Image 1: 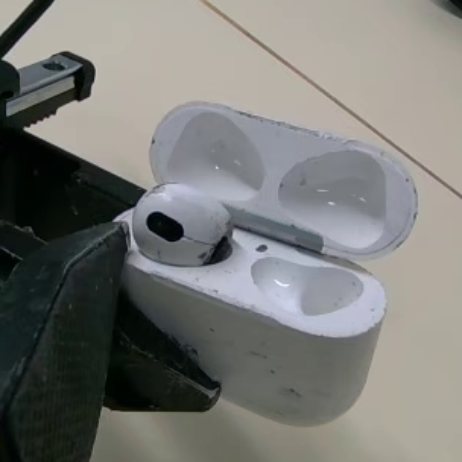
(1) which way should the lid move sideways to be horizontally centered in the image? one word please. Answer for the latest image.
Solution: left
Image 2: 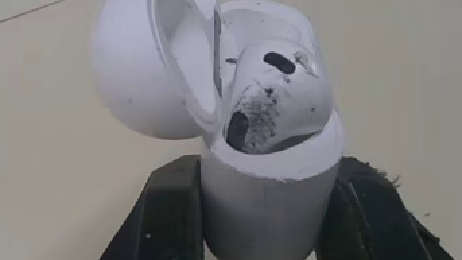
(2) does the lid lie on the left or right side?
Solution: left
